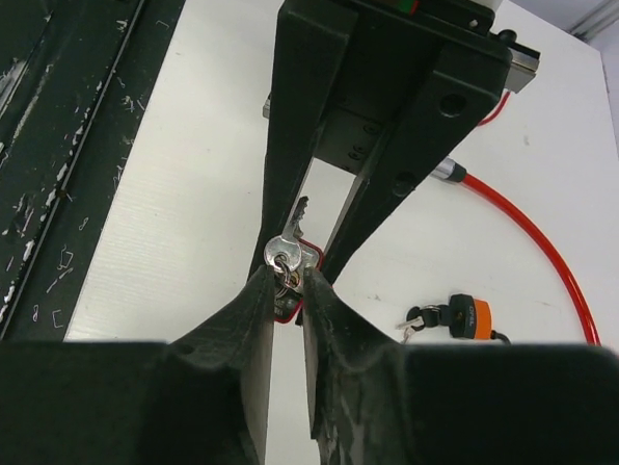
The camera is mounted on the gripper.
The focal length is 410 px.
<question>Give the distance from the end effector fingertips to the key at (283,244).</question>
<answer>0.015 metres</answer>
